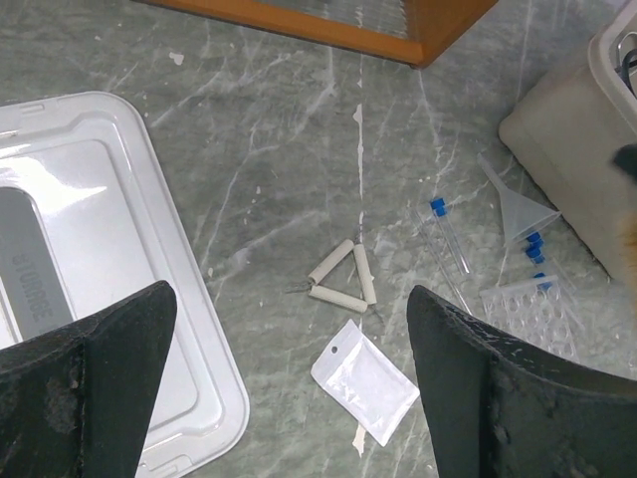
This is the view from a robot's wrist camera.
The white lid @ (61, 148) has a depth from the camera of twelve inches.
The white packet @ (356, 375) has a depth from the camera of fourteen inches.
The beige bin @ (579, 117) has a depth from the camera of sixteen inches.
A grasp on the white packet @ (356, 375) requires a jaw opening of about two inches.
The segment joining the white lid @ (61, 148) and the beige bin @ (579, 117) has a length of eighteen inches.
